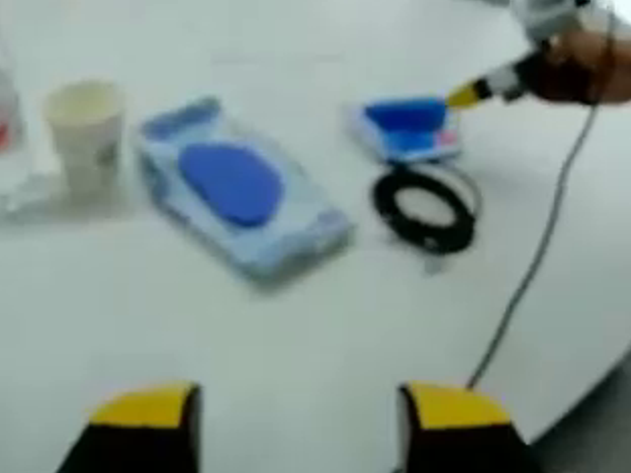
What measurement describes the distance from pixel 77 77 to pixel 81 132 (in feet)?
0.84

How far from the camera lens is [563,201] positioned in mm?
489

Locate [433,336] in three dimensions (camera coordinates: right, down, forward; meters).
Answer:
(0.089, 0.076, 0.309)

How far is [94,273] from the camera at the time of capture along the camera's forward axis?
0.28 meters

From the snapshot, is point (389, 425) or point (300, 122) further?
point (300, 122)

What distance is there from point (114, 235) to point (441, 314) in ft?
0.86

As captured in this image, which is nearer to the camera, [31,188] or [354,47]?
[31,188]

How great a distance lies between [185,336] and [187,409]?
0.19 meters

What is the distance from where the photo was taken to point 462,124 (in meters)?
0.56

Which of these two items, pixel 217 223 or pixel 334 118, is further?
pixel 334 118

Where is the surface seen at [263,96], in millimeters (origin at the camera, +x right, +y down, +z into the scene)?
(-62, -170, 500)

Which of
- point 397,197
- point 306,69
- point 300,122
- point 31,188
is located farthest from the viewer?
point 306,69

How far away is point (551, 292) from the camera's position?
36.7 cm

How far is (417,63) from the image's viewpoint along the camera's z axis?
27.43 inches

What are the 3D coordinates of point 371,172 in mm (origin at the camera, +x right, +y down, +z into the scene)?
(57, -65, 436)

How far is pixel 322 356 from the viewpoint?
28.1 cm

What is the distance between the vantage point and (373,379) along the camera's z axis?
0.906 feet

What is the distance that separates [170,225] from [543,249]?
0.36 metres

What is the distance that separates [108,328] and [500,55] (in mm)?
981

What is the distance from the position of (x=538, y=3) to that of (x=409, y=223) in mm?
262

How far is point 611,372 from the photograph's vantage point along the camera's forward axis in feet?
1.02

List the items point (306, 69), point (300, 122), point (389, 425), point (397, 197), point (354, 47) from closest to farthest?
point (389, 425)
point (397, 197)
point (300, 122)
point (306, 69)
point (354, 47)

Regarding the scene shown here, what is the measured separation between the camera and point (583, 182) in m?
0.54
